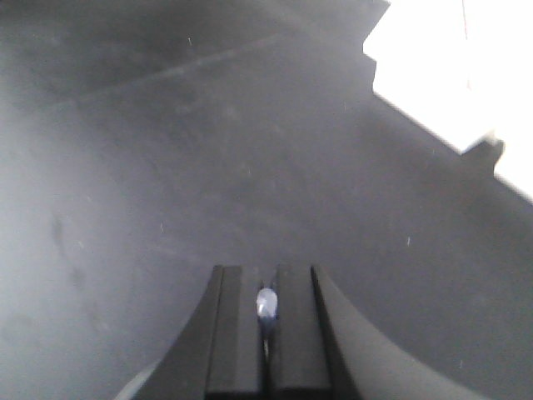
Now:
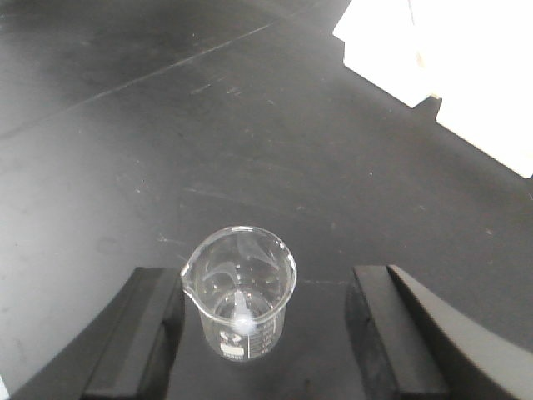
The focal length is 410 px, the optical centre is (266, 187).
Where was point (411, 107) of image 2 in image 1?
[460, 153]
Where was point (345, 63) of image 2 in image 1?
[375, 88]
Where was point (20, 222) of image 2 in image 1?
out of view
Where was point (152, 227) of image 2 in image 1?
[90, 304]
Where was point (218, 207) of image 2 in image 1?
[191, 278]
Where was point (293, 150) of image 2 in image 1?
[303, 198]
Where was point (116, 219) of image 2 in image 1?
[39, 288]
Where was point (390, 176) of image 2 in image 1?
[434, 246]
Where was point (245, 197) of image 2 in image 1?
[231, 264]
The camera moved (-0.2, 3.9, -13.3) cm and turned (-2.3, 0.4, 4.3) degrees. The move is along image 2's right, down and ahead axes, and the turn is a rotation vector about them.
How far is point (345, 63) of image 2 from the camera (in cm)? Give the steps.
In image 1: (375, 88)
Lens distortion: small
Without the rotation = (375, 88) rotated by (2.3, -0.4, -4.3) degrees = (365, 63)
Shift in x = 365 - 345 = 20 px
Pixels from centre = 365 - 266 = 99 px
Depth = (focal length × move right - pixels from centre × move ahead) / shift = (410 × (-0.2) - 99 × (-13.3)) / 20 = (-82 - (-1316.7)) / 20 = 1234.7 / 20 = 61.7 cm
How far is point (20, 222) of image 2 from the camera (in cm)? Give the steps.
In image 1: out of view, so can't triangulate
Depth ≈ 42.7 cm
